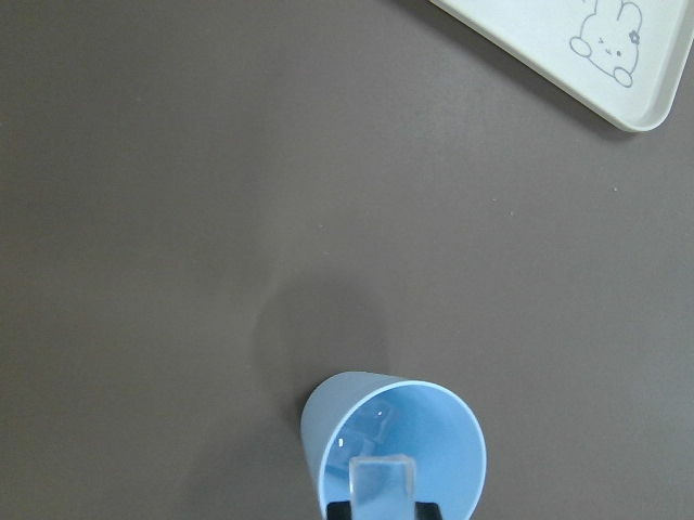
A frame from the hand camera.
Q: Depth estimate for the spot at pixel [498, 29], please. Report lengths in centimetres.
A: 33.0
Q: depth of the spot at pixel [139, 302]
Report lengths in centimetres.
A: 26.1
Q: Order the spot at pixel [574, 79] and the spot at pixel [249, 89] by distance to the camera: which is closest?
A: spot at pixel [249, 89]
